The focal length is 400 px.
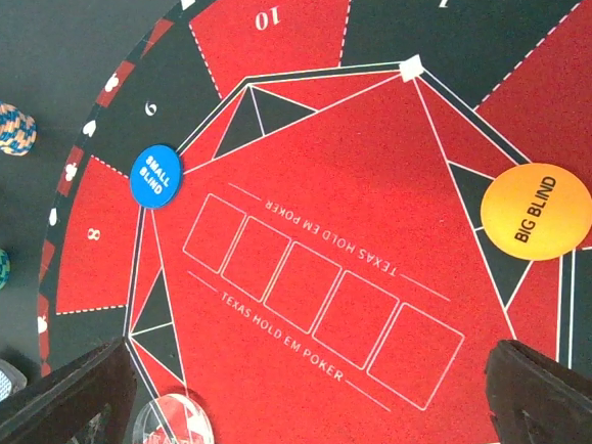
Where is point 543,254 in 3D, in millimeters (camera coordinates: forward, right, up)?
(193, 121, -16)

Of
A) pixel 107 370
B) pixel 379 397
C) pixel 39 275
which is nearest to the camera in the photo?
pixel 107 370

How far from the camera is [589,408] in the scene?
61mm

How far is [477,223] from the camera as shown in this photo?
0.685ft

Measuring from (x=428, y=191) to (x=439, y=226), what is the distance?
0.020m

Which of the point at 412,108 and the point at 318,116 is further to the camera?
the point at 318,116

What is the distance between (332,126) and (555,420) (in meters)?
0.205

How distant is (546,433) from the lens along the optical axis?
7.6 centimetres

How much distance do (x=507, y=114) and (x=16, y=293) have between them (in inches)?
16.07

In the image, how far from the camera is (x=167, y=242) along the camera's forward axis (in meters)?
0.291

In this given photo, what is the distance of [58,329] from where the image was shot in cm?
32.5

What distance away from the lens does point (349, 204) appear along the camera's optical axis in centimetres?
23.9

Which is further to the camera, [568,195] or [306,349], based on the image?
[306,349]

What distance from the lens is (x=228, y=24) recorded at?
29.3 centimetres

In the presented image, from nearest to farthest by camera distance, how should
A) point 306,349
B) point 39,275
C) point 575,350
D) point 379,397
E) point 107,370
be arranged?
point 107,370
point 575,350
point 379,397
point 306,349
point 39,275

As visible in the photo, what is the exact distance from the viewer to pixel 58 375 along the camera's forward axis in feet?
0.242

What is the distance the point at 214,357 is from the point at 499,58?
246mm

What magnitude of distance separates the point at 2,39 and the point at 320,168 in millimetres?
398

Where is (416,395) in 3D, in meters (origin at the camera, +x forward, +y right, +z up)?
(0.210, 0.064, -0.092)

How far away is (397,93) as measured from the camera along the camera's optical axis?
0.772ft

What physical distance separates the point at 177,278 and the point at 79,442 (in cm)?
20.6

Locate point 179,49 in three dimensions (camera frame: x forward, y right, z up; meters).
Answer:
(0.310, -0.091, 0.134)

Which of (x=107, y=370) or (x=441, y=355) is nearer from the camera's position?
(x=107, y=370)
